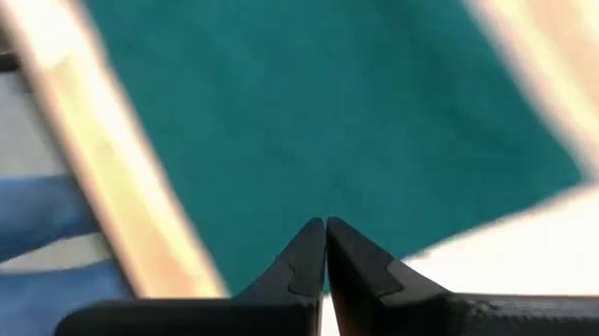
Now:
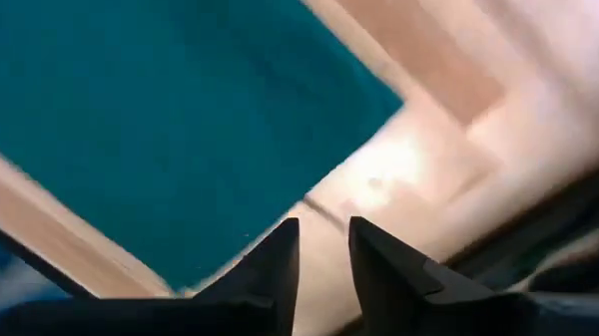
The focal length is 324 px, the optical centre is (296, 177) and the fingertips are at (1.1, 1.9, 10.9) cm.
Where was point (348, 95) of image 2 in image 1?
[530, 150]
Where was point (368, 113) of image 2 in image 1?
[550, 172]
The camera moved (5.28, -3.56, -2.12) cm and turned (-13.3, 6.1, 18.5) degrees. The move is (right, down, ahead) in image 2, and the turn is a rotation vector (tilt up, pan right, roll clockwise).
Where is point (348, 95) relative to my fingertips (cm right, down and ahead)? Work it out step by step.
Same point in image 1: (530, 150)
Lens distortion: small
With the camera's turn undone = (530, 150) rotated by (13.3, -6.1, -18.5) degrees = (464, 7)
Disparity in x = 464 - 348 = 116 px
Pixels from centre = 464 - 296 = 168 px
Depth = (focal length × move right - pixels from centre × move ahead) / disparity = (324 × 5.28 - 168 × (-2.12)) / 116 = (1710.72 - (-356.16)) / 116 = 2066.88 / 116 = 17.8 cm
Right of the camera = (x - centre x) × depth / focal length = (348 - 296) × 17.8 / 324 = 2.9 cm
Down from the camera = (y - centre y) × depth / focal length = (95 - 177) × 17.8 / 324 = -4.5 cm
Offset = (right, down, depth) - fingertips = (2.9, -4.5, 17.8) - (1.1, 1.9, 10.9) = (1.8, -6.4, 6.9) cm
Between the fingers? no
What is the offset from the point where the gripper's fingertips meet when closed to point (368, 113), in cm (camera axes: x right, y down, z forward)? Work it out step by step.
Same point in image 1: (550, 172)
Lens distortion: small
With the camera's turn undone = (550, 172) rotated by (13.3, -6.1, -18.5) degrees = (485, 24)
Disparity in x = 485 - 368 = 117 px
Pixels from centre = 485 - 296 = 189 px
Depth = (focal length × move right - pixels from centre × move ahead) / disparity = (324 × 5.28 - 189 × (-2.12)) / 117 = (1710.72 - (-400.68)) / 117 = 2111.4 / 117 = 18.0 cm
Right of the camera = (x - centre x) × depth / focal length = (368 - 296) × 18.0 / 324 = 4.0 cm
Down from the camera = (y - centre y) × depth / focal length = (113 - 177) × 18.0 / 324 = -3.6 cm
Offset = (right, down, depth) - fingertips = (4.0, -3.6, 18.0) - (1.1, 1.9, 10.9) = (2.9, -5.5, 7.1) cm
Between the fingers? no
